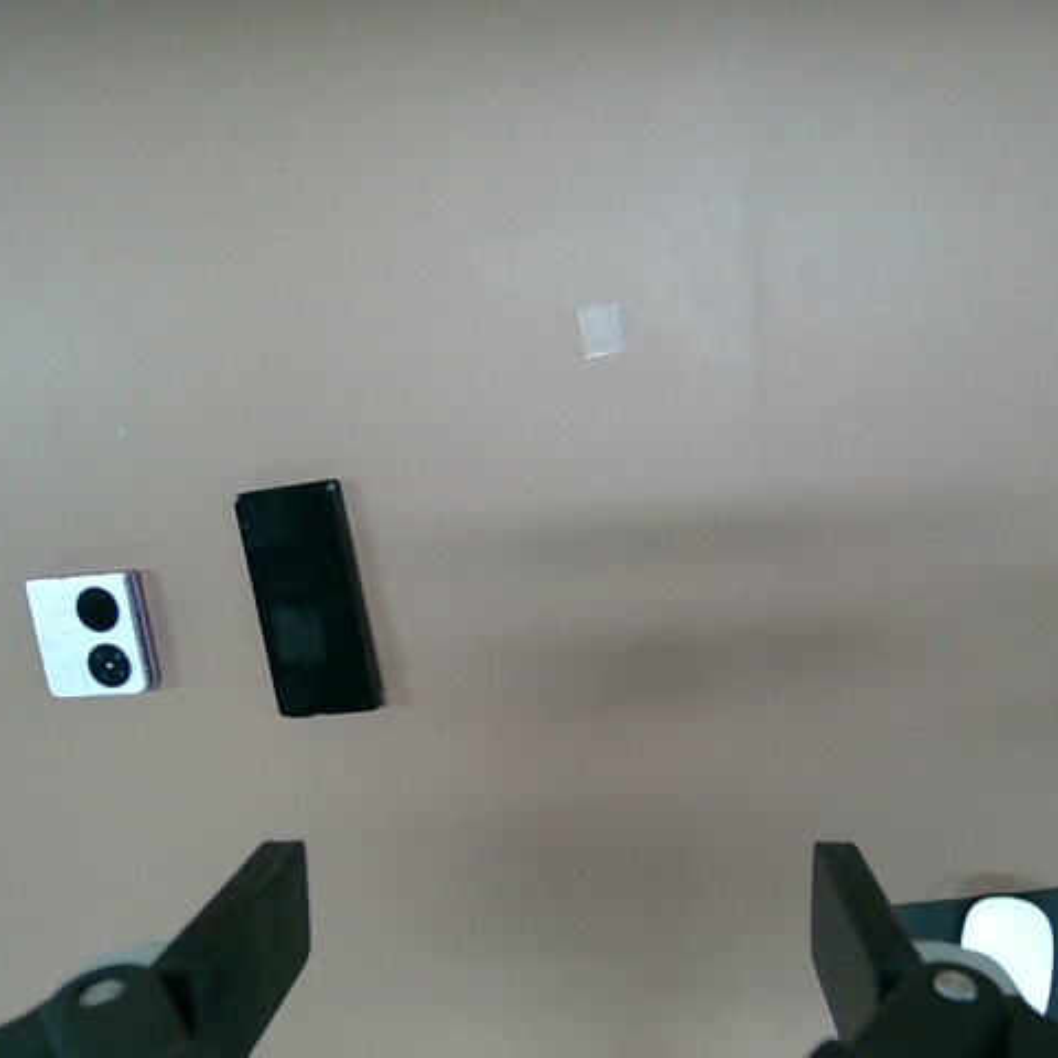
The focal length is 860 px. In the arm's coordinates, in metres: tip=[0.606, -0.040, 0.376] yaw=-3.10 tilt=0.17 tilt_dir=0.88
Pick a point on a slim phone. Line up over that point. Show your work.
Slim phone: pixel (305, 598)
Spot straight below the gripper: (669, 506)
Gap right in the picture ≈ -0.242 m
Gap up in the picture ≈ -0.060 m
Picture right, in the arm's axes = (cos(yaw), sin(yaw)) = (cos(-3.10), sin(-3.10)) = (-0.999, -0.042)
Picture up, in the arm's axes = (-sin(yaw), cos(yaw)) = (0.042, -0.999)
Move = gap right · picture right + gap up · picture up = -0.242 · (-0.999, -0.042) + (-0.060) · (0.042, -0.999) = (0.239, 0.070) m
New position = tip + move = (0.606, -0.040) + (0.239, 0.070) = (0.845, 0.030) m
Length of the move = √(0.239² + 0.070²) = 0.249 m
Already lined up (within 0.02 m)? 0.249 ≥ 0.02, so no
